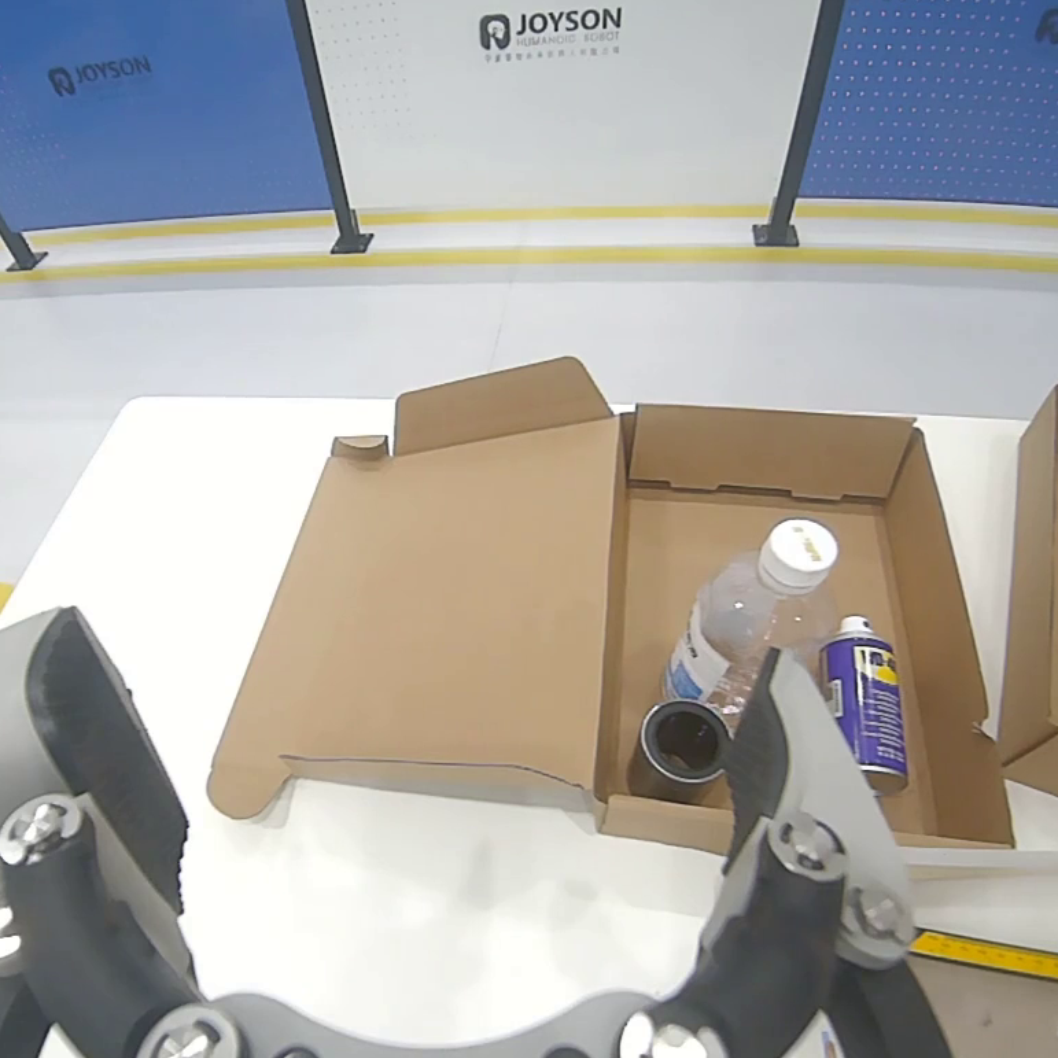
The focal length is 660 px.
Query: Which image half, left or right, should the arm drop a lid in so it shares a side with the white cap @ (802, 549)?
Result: Right
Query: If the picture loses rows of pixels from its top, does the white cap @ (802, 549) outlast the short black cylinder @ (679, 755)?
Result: No
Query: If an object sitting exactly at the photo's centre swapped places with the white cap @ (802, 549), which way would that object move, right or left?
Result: Right
